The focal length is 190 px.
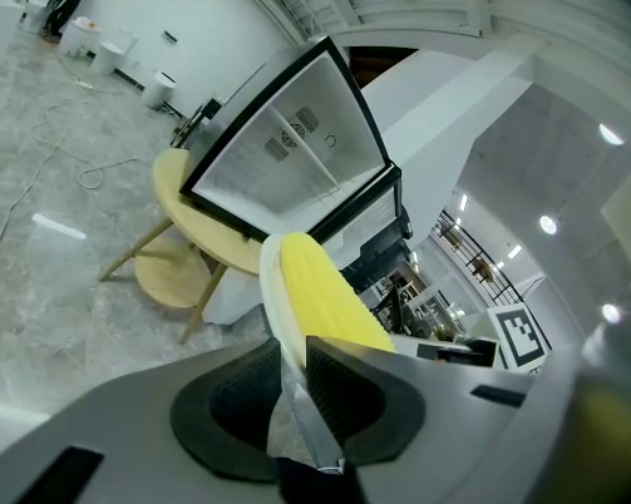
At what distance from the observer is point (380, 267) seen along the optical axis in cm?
204.1

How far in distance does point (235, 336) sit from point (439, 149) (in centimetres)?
147.8

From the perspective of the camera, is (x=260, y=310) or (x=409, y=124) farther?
(x=260, y=310)

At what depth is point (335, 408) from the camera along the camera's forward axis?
77 mm

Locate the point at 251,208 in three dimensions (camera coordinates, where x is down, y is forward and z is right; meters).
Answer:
(-0.138, 0.566, -0.200)

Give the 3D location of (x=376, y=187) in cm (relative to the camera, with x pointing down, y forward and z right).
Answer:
(-20.2, 57.7, 19.7)

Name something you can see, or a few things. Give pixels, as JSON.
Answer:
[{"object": "corn", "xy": [325, 297]}, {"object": "plate", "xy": [271, 295]}]

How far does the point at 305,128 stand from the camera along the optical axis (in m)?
0.57

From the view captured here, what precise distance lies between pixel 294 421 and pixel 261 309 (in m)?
0.61

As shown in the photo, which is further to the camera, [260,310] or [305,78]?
[260,310]

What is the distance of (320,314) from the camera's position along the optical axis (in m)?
0.12

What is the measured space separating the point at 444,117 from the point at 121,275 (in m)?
1.68

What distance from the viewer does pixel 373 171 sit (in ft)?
1.89

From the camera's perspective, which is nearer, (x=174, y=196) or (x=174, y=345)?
(x=174, y=196)

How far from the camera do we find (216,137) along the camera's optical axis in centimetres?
33.0

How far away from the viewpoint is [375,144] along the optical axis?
498 millimetres

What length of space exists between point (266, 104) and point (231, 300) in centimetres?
88.6

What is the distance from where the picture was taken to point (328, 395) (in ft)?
0.27
